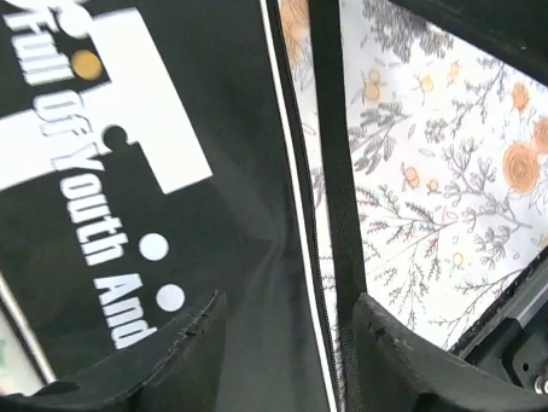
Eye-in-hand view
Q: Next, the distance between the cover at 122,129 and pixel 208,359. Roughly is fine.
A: Approx. 136 millimetres
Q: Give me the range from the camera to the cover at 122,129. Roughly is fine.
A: Approx. 220 millimetres
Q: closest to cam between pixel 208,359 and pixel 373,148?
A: Pixel 208,359
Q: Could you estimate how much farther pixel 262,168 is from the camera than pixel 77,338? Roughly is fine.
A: Approx. 38 millimetres
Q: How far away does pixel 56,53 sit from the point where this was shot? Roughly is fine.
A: Approx. 215 millimetres
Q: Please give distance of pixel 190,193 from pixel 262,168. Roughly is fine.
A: Approx. 40 millimetres
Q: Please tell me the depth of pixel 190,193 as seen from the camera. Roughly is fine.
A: Approx. 223 millimetres
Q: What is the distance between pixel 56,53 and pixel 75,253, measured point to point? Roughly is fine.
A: Approx. 88 millimetres
